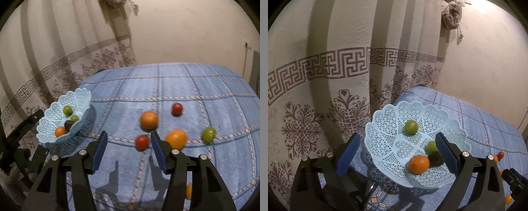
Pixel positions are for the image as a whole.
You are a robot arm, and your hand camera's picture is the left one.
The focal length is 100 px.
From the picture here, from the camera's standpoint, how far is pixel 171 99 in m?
0.249

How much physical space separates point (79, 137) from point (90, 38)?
0.614m

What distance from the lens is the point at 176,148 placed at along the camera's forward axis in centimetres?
14.2

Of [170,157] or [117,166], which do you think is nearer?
[170,157]

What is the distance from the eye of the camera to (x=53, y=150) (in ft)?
0.672

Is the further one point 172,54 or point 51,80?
point 172,54

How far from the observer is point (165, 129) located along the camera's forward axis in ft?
0.635

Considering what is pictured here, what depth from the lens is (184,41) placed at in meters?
0.754

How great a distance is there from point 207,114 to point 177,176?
20.4 cm

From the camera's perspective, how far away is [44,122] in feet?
0.817

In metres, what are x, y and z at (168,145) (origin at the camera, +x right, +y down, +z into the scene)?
(0.037, 0.036, 0.084)

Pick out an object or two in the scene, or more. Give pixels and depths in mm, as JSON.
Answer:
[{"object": "blue checked bed cover", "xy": [187, 84], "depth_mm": 278}, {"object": "loose green fruit", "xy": [209, 133], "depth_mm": 132}]

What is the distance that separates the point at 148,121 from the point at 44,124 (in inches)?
12.99

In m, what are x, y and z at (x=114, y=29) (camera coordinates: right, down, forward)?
(-0.154, -0.805, 0.797)

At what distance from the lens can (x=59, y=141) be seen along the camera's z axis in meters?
0.170

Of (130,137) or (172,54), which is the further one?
(172,54)

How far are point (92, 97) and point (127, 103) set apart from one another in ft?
0.500

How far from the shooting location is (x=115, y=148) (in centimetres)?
18.8
